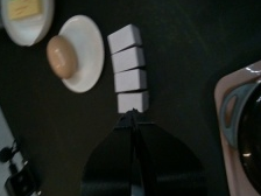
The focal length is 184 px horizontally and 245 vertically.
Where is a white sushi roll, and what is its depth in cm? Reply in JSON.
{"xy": [127, 59], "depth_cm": 27.2}
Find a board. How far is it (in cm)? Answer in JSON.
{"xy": [230, 161], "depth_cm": 25.0}
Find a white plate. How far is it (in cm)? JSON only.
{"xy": [85, 33], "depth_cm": 33.2}
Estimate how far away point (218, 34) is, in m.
0.255
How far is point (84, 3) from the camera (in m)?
0.340
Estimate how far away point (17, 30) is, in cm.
34.8
